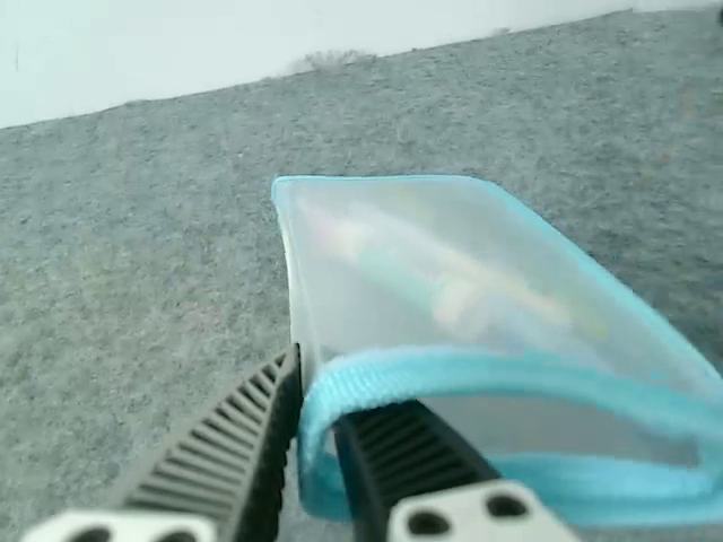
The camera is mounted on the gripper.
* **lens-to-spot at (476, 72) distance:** 0.39 m
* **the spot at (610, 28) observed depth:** 0.42 m
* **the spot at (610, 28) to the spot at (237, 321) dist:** 0.38 m
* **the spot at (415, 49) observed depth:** 0.42 m
